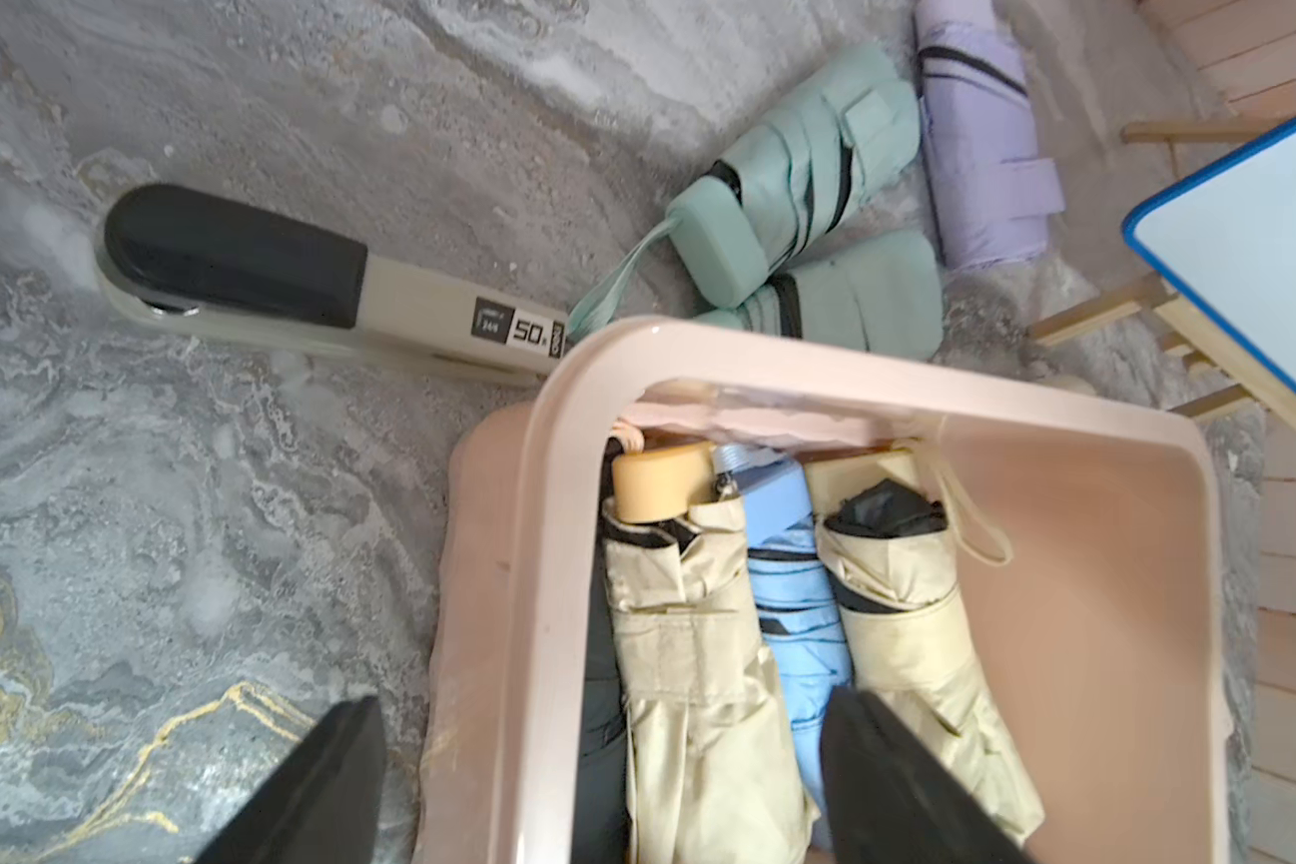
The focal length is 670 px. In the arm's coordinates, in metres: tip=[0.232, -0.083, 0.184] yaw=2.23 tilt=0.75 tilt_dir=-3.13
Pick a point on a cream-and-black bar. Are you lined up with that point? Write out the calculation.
Cream-and-black bar: at (218, 269)
Spot straight below the gripper: (520, 653)
Offset right in the image ≈ -0.052 m
Offset up in the image ≈ 0.077 m
Image right, in the arm's axes = (cos(yaw), sin(yaw)) = (cos(2.23), sin(2.23)) = (-0.612, 0.790)
Image up, in the arm's axes = (-sin(yaw), cos(yaw)) = (-0.790, -0.612)
Move = offset right × image right + offset up × image up = -0.052 × (-0.612, 0.790) + 0.077 × (-0.790, -0.612) = (-0.029, -0.088) m
Goal = tip + move = (0.232, -0.083) + (-0.029, -0.088) = (0.203, -0.171) m
Length of the move = √((-0.029)² + (-0.088)²) = 0.093 m
Lined up (within 0.02 m)? 0.093 ≥ 0.02, so no
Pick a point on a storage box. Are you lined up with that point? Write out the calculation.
Storage box: at (1096, 622)
Spot straight below the gripper: (520, 653)
Offset right in the image ≈ 0.276 m
Offset up in the image ≈ -0.043 m, ignoring height (the point only appears above the landing spot because of the viewpoint)
Image right, in the arm's axes = (cos(yaw), sin(yaw)) = (cos(2.23), sin(2.23)) = (-0.612, 0.790)
Image up, in the arm's axes = (-sin(yaw), cos(yaw)) = (-0.790, -0.612)
Move = offset right × image right + offset up × image up = 0.276 × (-0.612, 0.790) + (-0.043) × (-0.790, -0.612) = (-0.135, 0.244) m
Goal = tip + move = (0.232, -0.083) + (-0.135, 0.244) = (0.097, 0.161) m
Length of the move = √((-0.135)² + 0.244²) = 0.279 m
Lined up (within 0.02 m)? 0.279 ≥ 0.02, so no
